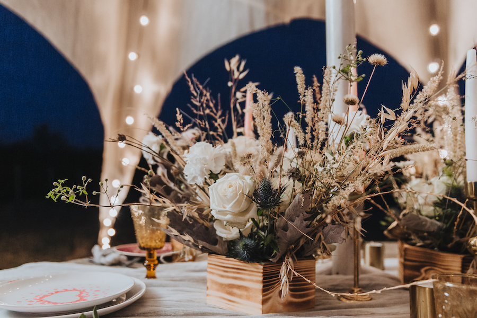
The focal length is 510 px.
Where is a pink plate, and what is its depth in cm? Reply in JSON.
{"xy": [139, 252], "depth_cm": 118.3}
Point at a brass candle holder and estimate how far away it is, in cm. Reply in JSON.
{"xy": [355, 273], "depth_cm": 87.2}
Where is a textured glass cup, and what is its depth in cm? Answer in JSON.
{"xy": [149, 232], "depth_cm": 96.2}
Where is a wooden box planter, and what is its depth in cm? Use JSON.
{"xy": [257, 286], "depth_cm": 74.7}
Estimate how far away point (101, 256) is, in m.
1.17
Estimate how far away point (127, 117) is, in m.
1.39
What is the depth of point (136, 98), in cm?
140.2
